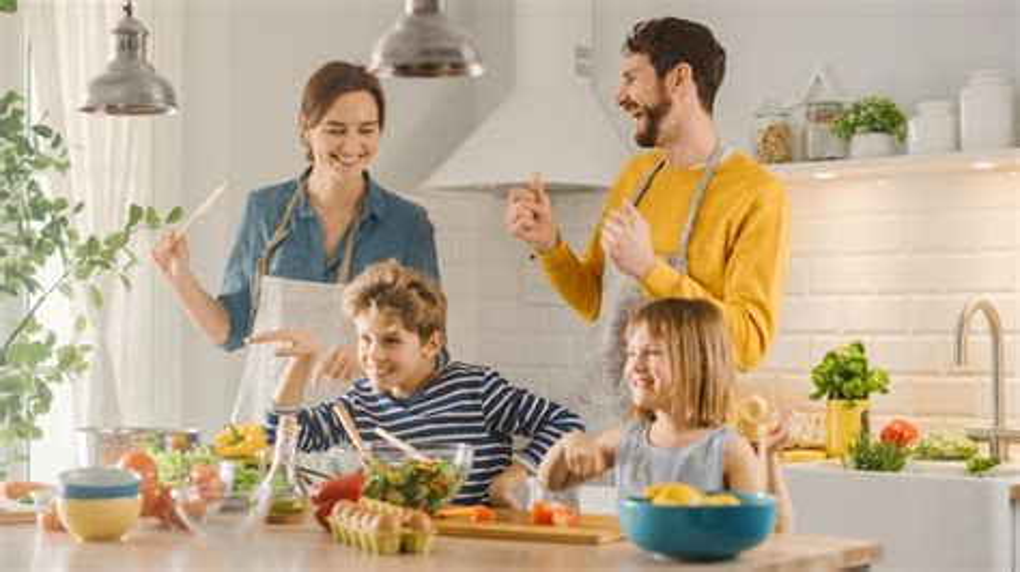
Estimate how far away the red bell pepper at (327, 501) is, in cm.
307.6
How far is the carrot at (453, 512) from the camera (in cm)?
314.8
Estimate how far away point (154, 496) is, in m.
3.150
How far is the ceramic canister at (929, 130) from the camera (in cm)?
498.0
